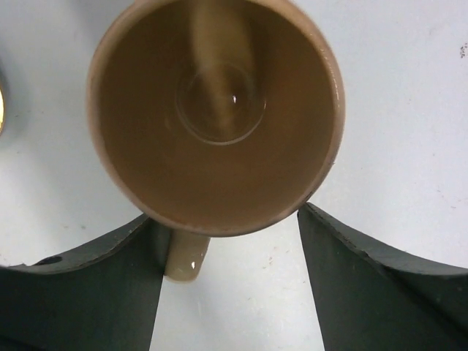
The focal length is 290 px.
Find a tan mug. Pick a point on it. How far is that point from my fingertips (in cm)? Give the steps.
Where the fingertips would meet: at (234, 209), depth: about 14.9 cm
Tan mug: at (205, 175), depth: about 14.2 cm
Forward = object depth - fingertip depth = 14.2 - 14.9 = -0.7 cm
Right of the fingertips: about -1.4 cm
Down from the fingertips: about -1.8 cm
Total distance = sqrt(forward^2 + right^2 + down^2) = sqrt((-0.7)^2 + (-1.4)^2 + (-1.8)^2) = 2.4 cm
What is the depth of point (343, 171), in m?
0.20
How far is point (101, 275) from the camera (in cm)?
7.4
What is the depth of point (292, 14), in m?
0.09
